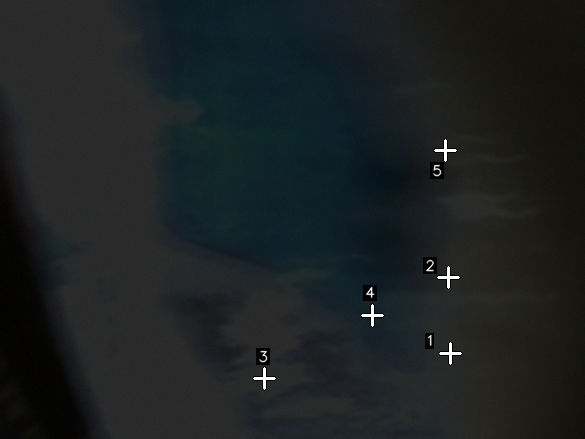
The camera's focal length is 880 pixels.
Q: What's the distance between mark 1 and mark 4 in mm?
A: 8 mm
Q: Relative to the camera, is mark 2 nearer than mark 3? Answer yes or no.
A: Yes
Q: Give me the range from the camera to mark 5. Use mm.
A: 66 mm
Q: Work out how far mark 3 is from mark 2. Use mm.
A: 32 mm
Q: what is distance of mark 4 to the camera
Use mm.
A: 82 mm
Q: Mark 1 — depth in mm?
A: 81 mm
